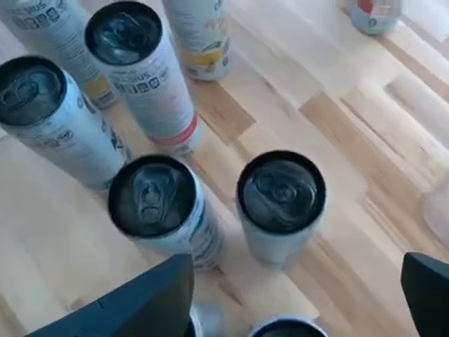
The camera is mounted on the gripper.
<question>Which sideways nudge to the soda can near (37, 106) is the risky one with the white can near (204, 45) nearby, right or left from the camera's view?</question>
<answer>Right.</answer>
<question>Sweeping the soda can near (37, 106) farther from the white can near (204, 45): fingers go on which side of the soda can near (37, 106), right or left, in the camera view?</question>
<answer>Right.</answer>
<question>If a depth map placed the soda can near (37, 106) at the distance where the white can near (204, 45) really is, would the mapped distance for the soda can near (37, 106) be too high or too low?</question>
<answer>Too high.</answer>
